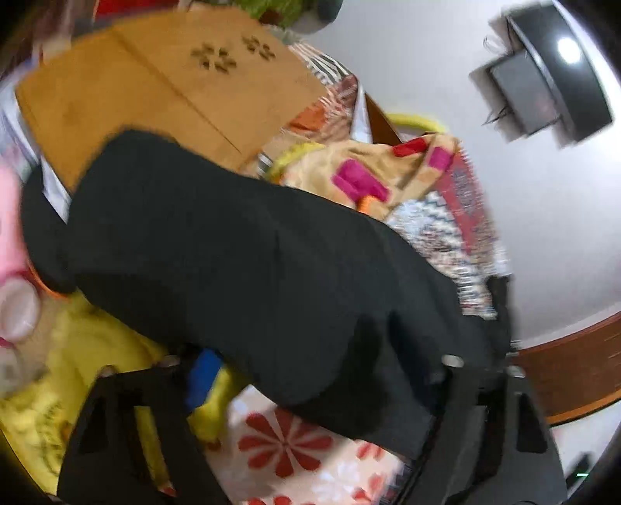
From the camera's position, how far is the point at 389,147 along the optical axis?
0.405 meters

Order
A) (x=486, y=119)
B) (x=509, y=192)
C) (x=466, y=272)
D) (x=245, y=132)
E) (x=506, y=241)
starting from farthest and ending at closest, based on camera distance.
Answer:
(x=506, y=241), (x=509, y=192), (x=486, y=119), (x=466, y=272), (x=245, y=132)

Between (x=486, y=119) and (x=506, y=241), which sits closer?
(x=486, y=119)

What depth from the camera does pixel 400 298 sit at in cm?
17.3

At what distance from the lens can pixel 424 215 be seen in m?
0.317

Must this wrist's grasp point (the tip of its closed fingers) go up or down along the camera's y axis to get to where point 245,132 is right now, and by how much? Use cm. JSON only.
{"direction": "up", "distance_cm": 17.6}

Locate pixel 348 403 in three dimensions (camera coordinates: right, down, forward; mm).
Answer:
(17, 72, 95)

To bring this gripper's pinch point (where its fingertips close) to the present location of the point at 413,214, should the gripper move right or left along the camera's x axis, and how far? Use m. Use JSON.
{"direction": "right", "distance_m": 0.140}

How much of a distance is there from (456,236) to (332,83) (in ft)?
1.751

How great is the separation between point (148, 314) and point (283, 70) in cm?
44.4

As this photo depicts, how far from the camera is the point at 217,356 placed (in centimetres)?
8.6

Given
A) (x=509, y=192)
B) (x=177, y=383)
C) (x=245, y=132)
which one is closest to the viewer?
(x=177, y=383)

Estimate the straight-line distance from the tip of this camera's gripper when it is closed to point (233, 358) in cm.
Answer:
5.2

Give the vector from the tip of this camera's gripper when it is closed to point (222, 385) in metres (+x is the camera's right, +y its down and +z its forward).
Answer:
(-0.037, 0.021, -0.048)

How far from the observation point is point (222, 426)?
0.072 metres

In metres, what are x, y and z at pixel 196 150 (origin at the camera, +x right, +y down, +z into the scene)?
(-0.116, -0.099, 0.204)

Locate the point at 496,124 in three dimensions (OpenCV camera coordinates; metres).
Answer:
(0.930, -0.635, 0.801)

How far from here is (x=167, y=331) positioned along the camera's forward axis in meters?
0.089

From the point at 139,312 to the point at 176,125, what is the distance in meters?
0.197

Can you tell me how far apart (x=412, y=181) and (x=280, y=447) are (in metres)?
0.380

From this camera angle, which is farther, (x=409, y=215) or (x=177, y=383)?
(x=409, y=215)

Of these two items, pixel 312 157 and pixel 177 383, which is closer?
pixel 177 383

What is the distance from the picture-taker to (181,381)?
6.4cm

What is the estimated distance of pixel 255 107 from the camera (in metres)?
0.274

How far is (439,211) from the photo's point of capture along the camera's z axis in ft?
1.080

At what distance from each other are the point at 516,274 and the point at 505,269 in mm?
1087

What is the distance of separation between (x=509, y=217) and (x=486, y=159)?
393 mm
